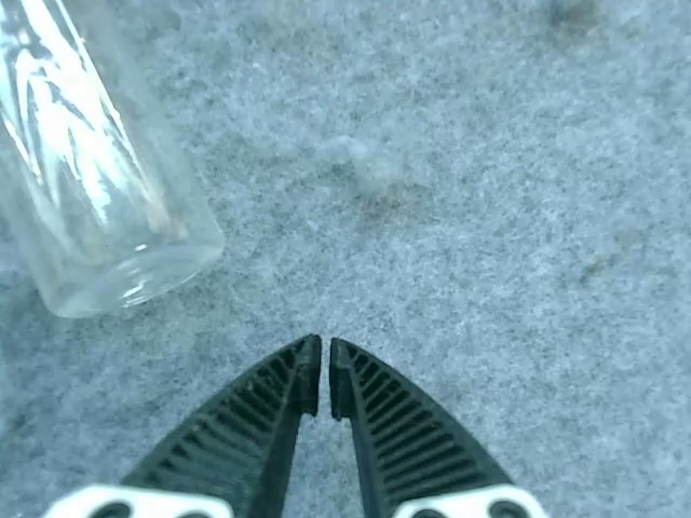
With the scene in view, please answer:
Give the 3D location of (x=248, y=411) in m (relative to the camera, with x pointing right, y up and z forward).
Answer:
(-0.022, -0.030, 0.096)

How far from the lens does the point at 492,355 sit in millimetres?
137

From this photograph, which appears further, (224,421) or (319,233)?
(319,233)

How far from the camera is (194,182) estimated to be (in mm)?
141

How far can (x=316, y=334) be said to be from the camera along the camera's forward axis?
0.447 ft

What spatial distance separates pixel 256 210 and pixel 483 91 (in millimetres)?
77

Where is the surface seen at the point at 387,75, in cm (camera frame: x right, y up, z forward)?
(0.9, 5.6, 14.8)

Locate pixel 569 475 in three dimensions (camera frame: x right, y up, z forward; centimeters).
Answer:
(5.7, -5.9, 13.3)

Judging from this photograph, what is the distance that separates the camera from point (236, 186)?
0.466 ft

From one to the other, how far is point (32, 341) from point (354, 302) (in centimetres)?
8.9

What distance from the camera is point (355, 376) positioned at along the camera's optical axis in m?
0.109

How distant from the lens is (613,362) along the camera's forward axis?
137 mm

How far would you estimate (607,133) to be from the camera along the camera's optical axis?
0.480ft

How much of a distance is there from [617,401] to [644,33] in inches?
4.42

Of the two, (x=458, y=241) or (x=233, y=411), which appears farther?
(x=458, y=241)

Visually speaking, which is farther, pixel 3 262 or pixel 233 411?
pixel 3 262

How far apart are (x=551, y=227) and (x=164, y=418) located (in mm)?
121

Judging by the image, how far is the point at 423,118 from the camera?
146 millimetres

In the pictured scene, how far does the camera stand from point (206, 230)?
0.136 m

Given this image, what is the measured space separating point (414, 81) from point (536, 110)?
0.038 metres

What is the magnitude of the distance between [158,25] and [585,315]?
0.154 metres
